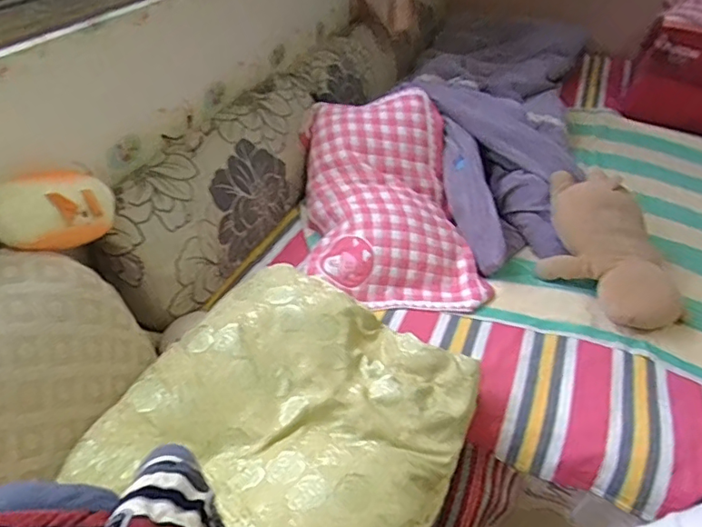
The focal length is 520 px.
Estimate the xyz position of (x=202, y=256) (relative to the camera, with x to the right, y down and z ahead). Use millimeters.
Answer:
(-307, -14, 1070)

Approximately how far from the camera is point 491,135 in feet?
4.370

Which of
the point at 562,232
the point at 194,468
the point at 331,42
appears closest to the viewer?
the point at 194,468

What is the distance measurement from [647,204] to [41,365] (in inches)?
65.69

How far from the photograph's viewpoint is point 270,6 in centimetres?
134.3

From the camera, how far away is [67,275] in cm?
80.4

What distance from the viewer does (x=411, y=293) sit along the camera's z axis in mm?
1167

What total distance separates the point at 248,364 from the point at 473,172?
31.28 inches

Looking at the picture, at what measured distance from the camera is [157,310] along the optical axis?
3.374 ft

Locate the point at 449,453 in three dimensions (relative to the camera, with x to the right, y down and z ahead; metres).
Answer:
(0.161, 0.312, 0.851)

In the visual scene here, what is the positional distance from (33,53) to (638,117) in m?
2.032

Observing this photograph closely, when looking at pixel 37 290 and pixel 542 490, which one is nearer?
pixel 37 290

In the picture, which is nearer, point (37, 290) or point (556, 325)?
point (37, 290)

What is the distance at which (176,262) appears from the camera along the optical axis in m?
1.004

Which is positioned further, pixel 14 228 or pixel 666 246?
pixel 666 246

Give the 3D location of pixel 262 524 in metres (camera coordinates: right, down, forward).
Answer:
(-0.120, 0.353, 0.703)

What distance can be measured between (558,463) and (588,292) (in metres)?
0.423

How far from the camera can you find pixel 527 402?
0.974 metres

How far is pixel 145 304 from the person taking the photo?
1022 mm

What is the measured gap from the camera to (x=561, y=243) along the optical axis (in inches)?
49.58

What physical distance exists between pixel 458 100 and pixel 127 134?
80.9 centimetres

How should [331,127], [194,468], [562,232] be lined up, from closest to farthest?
1. [194,468]
2. [562,232]
3. [331,127]

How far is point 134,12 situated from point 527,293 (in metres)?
1.014
